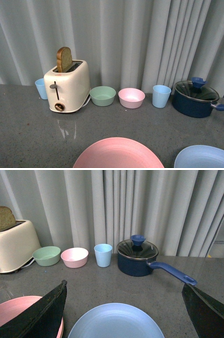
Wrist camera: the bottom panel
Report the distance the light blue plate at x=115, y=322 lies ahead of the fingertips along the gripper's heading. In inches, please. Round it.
6 in

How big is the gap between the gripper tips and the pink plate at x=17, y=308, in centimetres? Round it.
42 cm

